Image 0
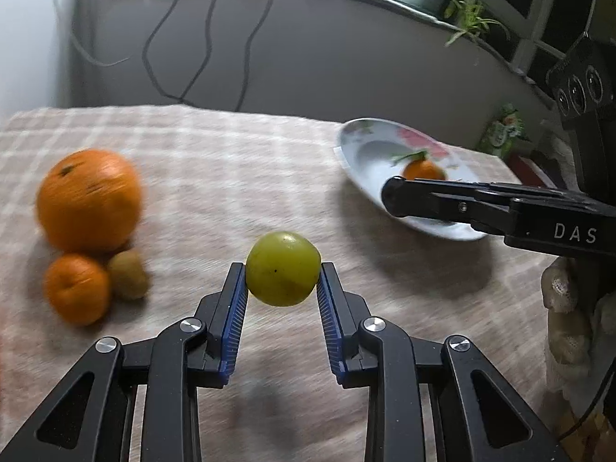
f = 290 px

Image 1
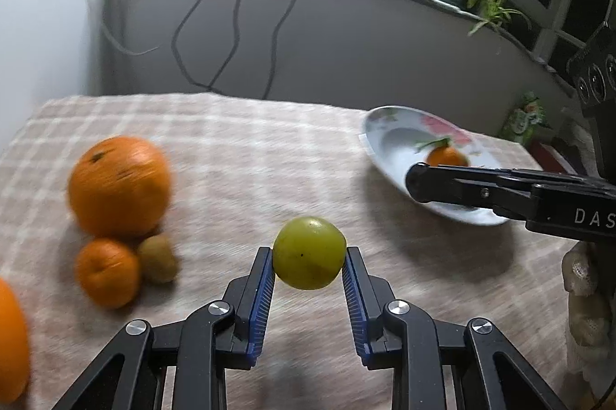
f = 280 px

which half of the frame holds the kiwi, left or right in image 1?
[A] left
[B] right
[A] left
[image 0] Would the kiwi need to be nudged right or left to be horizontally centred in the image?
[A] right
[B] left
[A] right
